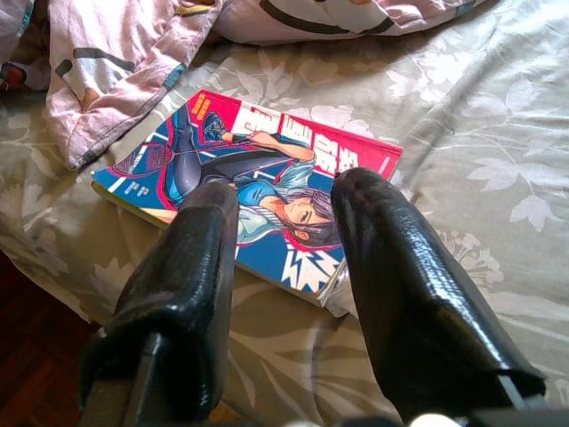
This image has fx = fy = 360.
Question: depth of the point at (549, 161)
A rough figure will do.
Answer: Looks like 28 cm.

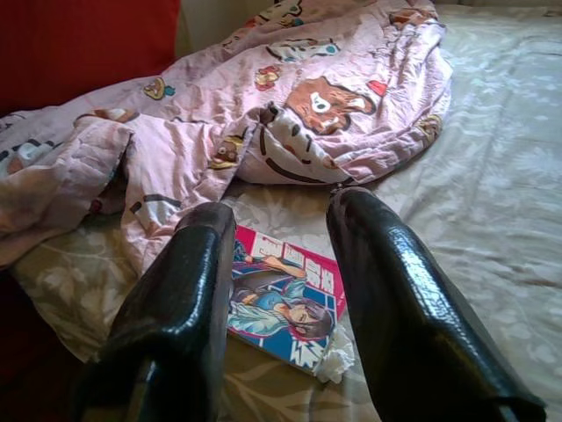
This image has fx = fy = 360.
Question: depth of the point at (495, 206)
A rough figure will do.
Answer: Looks like 54 cm.

